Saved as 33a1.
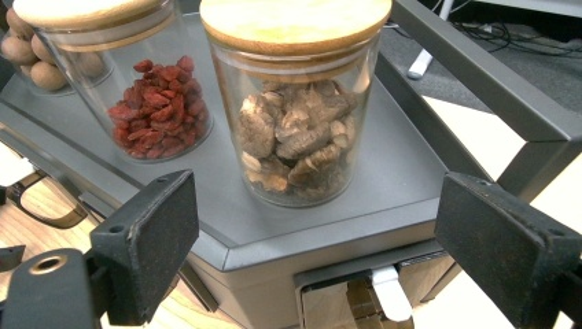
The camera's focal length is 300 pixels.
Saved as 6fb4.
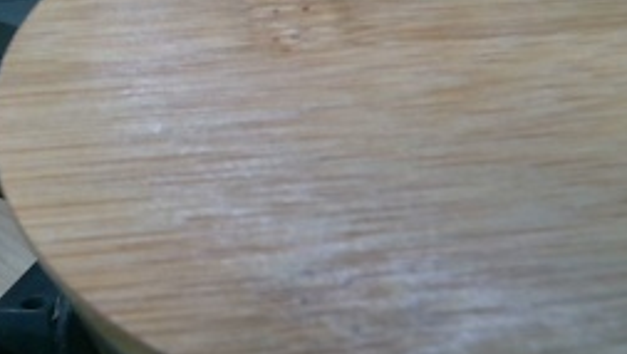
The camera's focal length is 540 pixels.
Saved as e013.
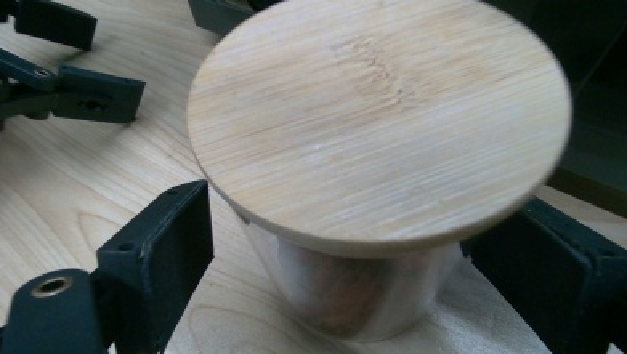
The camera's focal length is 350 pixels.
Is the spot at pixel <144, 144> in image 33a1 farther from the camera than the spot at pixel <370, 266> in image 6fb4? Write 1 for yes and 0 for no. 1
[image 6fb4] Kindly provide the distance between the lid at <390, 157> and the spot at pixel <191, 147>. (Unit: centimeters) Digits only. 2.3
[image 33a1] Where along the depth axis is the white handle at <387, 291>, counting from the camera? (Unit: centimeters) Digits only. 13.6
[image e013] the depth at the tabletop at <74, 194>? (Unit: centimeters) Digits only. 16.3
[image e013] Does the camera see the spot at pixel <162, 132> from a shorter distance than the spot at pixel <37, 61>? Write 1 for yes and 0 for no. 1
